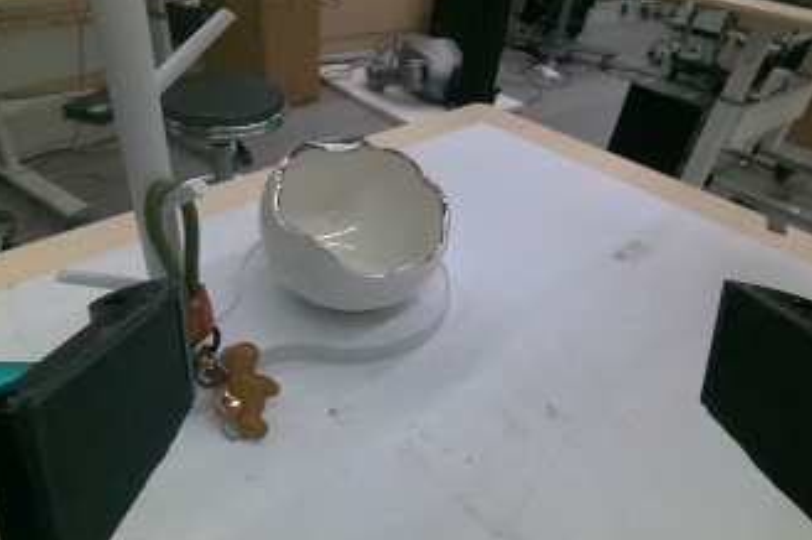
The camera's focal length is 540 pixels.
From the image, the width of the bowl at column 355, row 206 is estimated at 13.1 centimeters.
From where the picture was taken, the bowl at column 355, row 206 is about 42.5 centimeters away.
